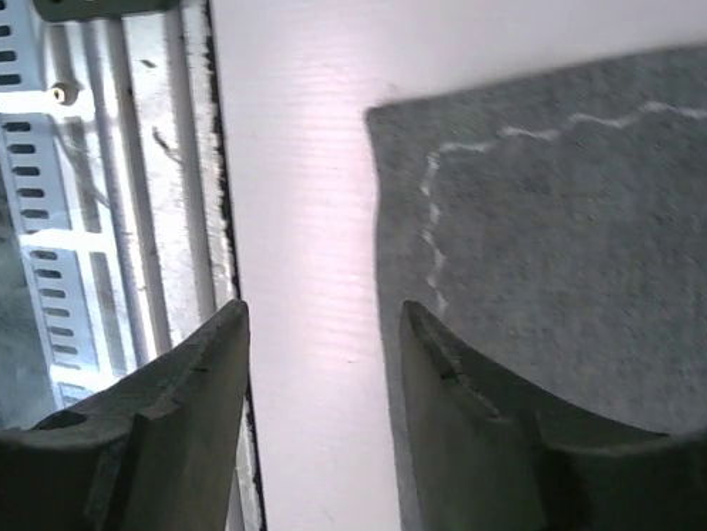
Comparing pixel (383,246) with pixel (548,442), the object at greater depth is pixel (383,246).
The z-distance from the camera to pixel (370,194) is 21.8 centimetres.
Pixel (225,469) appears at a camera distance of 11.0 centimetres.
In this image, the depth of pixel (151,238) is roughly 25.9 centimetres.
